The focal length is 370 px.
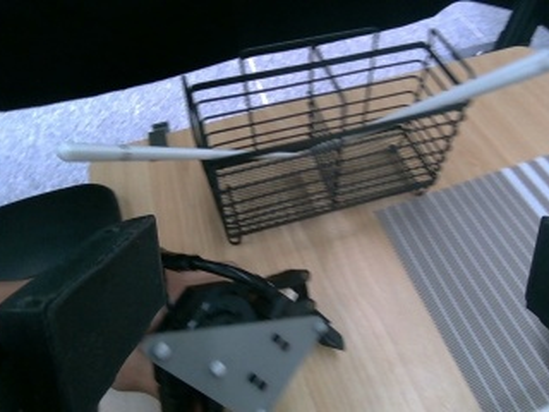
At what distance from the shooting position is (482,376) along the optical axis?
272mm

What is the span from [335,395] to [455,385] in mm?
92

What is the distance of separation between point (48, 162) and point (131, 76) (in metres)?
0.428

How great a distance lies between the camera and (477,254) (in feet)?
1.072

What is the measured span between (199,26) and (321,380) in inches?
42.39

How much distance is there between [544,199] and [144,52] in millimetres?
1097

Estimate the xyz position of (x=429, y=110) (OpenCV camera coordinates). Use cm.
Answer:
(11.2, -6.9, 25.9)

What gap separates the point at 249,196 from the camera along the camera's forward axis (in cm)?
38.6

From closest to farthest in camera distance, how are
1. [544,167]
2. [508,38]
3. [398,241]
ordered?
[398,241] < [544,167] < [508,38]

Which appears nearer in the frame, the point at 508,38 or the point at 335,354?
the point at 335,354

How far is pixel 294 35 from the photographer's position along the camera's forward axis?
1221 mm

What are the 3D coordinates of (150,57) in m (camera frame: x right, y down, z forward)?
(-0.365, -0.440, 1.139)

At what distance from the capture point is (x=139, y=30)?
1055 mm

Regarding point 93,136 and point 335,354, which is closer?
point 335,354

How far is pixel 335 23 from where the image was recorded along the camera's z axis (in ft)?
4.015

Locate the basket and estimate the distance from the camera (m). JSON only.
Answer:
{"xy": [323, 141], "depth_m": 0.252}

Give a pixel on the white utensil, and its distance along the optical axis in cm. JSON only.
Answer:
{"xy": [493, 84], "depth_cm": 23.3}

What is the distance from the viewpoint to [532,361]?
273 millimetres

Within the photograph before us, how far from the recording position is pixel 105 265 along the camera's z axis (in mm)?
67
